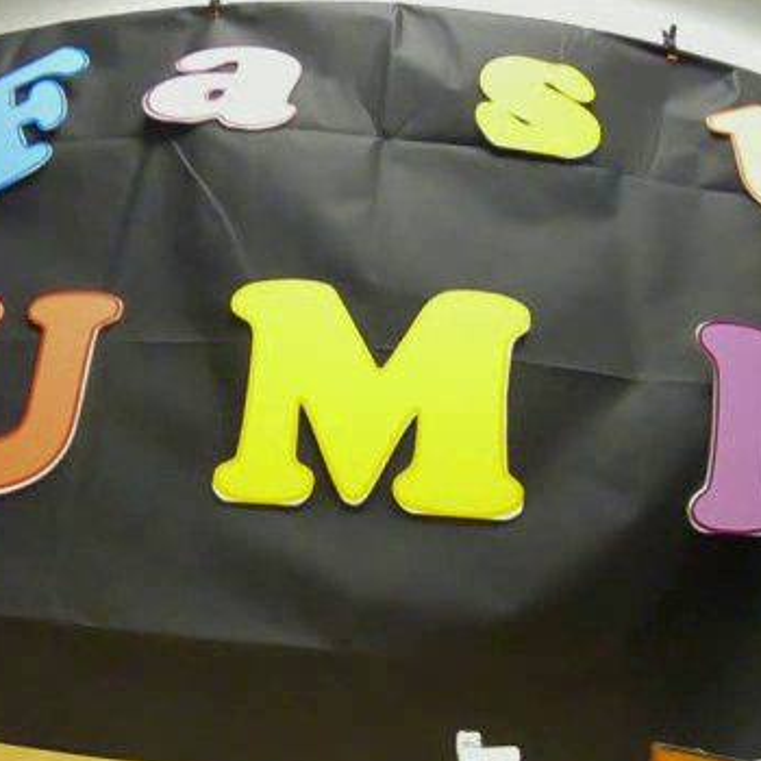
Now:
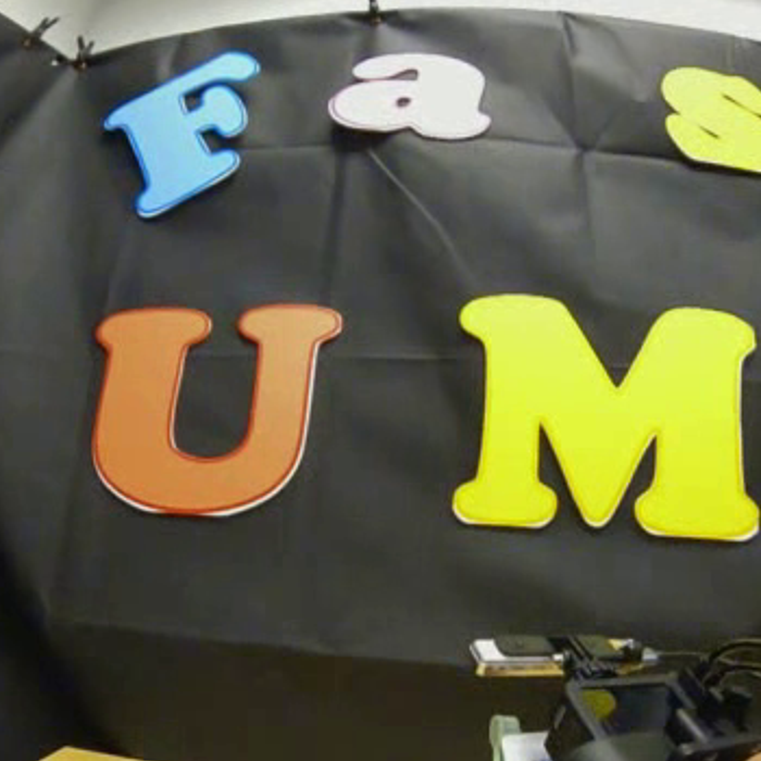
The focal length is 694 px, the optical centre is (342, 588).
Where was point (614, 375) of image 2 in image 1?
[378, 356]
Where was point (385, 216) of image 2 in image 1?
[177, 204]
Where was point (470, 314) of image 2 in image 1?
[241, 298]
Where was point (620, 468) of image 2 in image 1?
[379, 448]
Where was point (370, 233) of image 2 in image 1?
[161, 221]
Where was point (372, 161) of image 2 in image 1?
[174, 152]
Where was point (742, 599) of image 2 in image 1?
[504, 577]
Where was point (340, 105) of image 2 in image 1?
[154, 98]
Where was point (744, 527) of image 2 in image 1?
[507, 506]
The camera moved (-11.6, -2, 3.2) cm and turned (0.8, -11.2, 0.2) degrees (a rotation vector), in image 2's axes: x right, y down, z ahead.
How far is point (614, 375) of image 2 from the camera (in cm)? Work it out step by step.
In image 1: (378, 356)
Lens distortion: too large to triangulate
Estimated depth ≈ 70.4 cm
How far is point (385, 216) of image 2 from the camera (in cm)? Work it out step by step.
In image 1: (177, 204)
Lens distortion: too large to triangulate
Estimated depth ≈ 73.6 cm
